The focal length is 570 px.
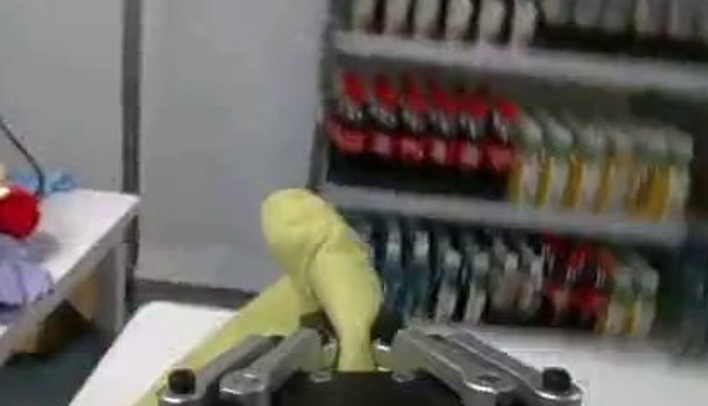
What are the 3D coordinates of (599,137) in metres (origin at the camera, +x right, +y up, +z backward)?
(0.577, 0.155, -1.370)

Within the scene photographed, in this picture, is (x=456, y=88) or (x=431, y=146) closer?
(x=431, y=146)

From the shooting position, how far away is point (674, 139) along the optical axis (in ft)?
4.582

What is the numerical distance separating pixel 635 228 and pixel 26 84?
1.891 metres

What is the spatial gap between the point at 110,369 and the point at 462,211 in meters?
0.959

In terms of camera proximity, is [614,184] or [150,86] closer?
[614,184]

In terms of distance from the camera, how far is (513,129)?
137.2cm

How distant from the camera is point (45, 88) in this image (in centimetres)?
183.7

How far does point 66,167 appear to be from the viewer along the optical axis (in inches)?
75.80

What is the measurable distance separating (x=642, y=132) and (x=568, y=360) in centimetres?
95.4

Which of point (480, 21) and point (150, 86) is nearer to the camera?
point (480, 21)

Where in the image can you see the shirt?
(324, 271)

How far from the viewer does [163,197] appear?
1966 mm

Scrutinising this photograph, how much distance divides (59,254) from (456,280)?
978 mm

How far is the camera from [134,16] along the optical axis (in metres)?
1.759

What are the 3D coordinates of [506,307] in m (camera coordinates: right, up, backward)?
(0.382, -0.263, -1.467)

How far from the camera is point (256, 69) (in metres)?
1.820

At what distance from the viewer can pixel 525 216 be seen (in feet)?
4.508
